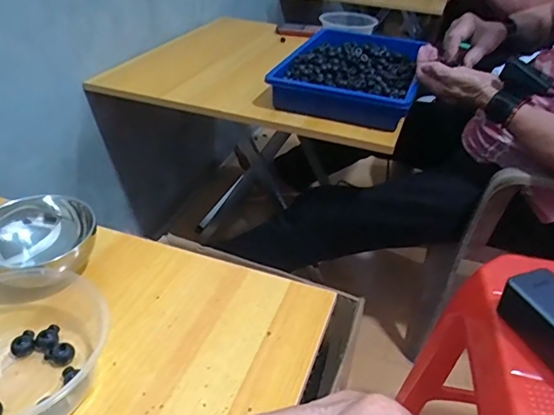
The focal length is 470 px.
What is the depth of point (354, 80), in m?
0.856
